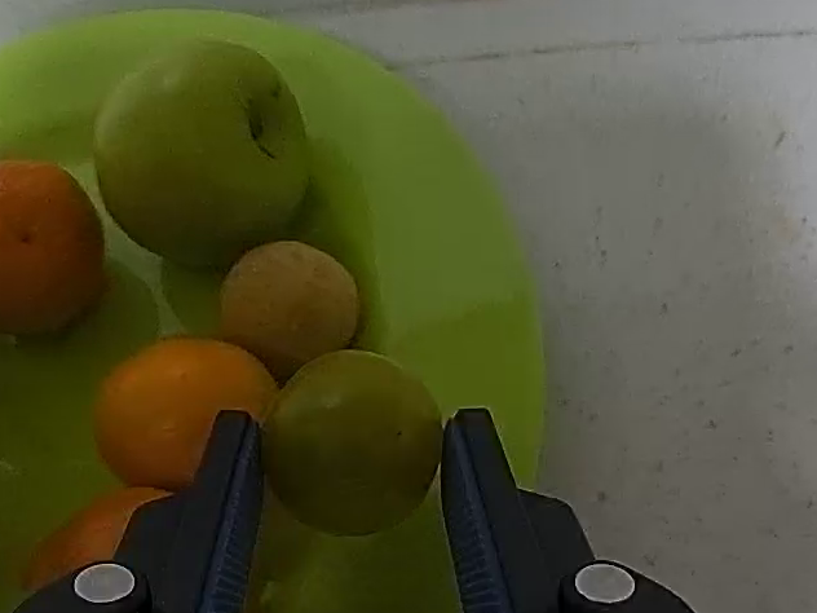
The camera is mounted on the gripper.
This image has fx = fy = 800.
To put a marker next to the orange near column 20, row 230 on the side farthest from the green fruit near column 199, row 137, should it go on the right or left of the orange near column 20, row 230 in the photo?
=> Left.
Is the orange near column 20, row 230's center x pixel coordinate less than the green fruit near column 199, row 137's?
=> Yes.
